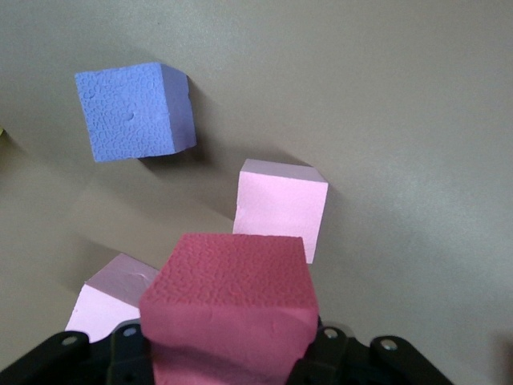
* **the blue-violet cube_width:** 79 millimeters
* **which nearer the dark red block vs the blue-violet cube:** the dark red block
